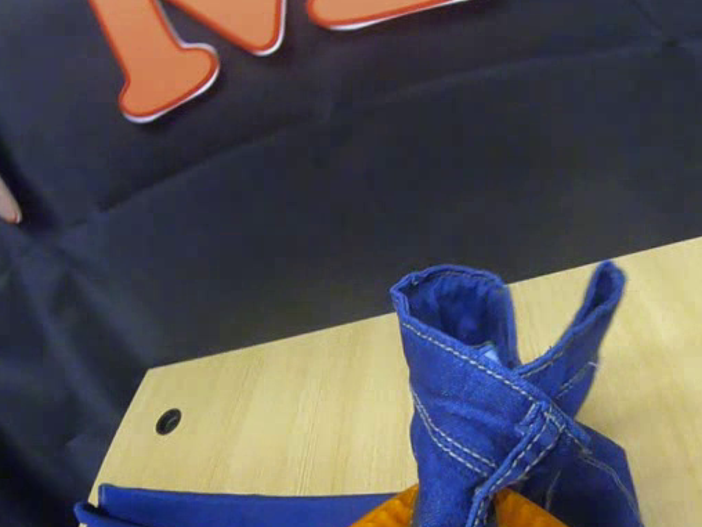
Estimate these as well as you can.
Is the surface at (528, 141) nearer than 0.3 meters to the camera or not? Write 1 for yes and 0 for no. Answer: 0
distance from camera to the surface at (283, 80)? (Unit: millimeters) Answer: ~340 millimeters.
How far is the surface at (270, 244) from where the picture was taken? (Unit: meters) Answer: ~0.479 meters.
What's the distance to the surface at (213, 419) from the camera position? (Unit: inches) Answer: ~21.1 inches.
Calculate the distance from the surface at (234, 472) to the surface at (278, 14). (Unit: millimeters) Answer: ~506 millimeters.
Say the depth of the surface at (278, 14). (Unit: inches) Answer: ~11.6 inches.
